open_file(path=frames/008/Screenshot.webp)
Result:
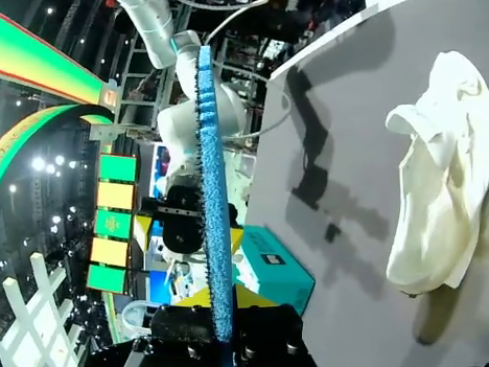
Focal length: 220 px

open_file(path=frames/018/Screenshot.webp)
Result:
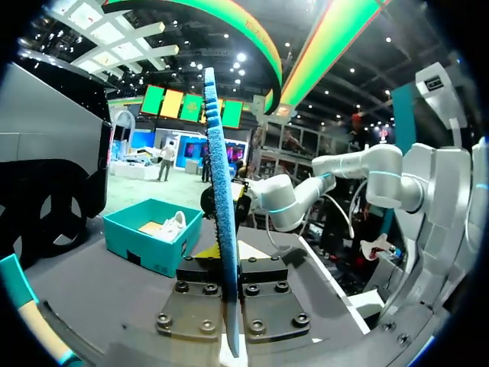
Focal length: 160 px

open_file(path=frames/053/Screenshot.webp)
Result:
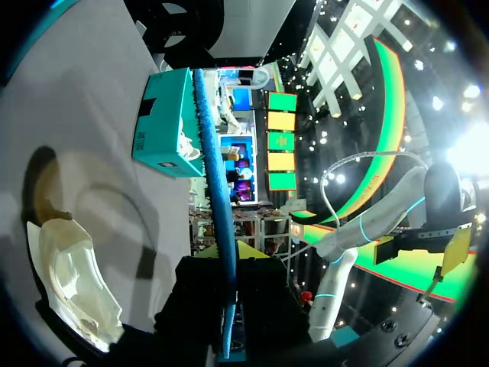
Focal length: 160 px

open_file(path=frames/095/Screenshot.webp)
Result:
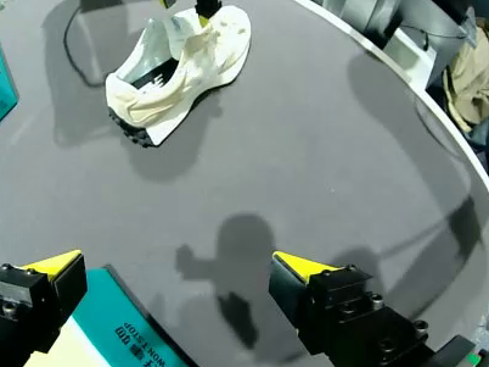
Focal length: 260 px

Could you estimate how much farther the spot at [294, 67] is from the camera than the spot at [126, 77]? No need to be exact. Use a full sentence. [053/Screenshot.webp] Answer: Compared with the spot at [126, 77], the spot at [294, 67] is farther from the lens by 6.0 metres.
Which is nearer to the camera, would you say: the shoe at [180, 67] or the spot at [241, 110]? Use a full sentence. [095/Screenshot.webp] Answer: Depth-wise, of the shoe at [180, 67] and the spot at [241, 110], the nearer is the shoe at [180, 67].
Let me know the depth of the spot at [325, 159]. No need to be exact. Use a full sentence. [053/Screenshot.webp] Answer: The range from the camera to the spot at [325, 159] is 5.5 metres.
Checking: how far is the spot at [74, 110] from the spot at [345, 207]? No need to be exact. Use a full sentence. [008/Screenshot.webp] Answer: The distance of the spot at [74, 110] from the spot at [345, 207] is about 5.9 metres.
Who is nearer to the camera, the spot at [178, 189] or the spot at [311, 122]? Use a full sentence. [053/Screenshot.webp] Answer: Comparing how far the spot at [178, 189] and the spot at [311, 122] are from the camera, the nearer is the spot at [178, 189].
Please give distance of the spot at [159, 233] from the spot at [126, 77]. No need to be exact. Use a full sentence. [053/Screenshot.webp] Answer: Measured point to point, the spot at [159, 233] and the spot at [126, 77] are 0.5 metres apart.
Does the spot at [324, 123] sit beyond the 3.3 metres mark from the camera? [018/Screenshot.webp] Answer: Yes
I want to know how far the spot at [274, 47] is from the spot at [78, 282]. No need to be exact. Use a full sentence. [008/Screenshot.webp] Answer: As the crow flies, the spot at [274, 47] to the spot at [78, 282] is 8.0 metres.
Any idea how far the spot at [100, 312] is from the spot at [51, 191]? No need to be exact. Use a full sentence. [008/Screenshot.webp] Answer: Measured in 3D, the distance from the spot at [100, 312] to the spot at [51, 191] is 4.3 metres.
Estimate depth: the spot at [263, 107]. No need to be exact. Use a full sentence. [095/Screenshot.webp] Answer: The estimated depth of the spot at [263, 107] from the camera is 0.4 metres.
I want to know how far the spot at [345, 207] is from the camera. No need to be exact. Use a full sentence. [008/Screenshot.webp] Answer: The range from the camera to the spot at [345, 207] is 0.4 metres.
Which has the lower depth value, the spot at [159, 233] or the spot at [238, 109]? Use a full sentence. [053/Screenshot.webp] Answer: Of the spot at [159, 233] and the spot at [238, 109], nearest the camera position is the spot at [159, 233].
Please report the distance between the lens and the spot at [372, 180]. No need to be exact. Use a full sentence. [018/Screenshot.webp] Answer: From where the picture was taken, the spot at [372, 180] is about 0.4 metres away.
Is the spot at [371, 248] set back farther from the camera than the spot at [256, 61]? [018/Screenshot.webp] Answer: No
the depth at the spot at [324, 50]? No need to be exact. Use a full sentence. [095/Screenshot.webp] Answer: The camera depth at the spot at [324, 50] is 0.4 metres.
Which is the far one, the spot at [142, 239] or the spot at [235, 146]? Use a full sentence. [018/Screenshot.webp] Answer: Looking at the spot at [142, 239] and the spot at [235, 146], the one further back is the spot at [235, 146].
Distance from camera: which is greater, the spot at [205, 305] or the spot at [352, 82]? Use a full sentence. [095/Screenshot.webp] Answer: Comparing the spot at [352, 82] and the spot at [205, 305], the more distant object is the spot at [352, 82].
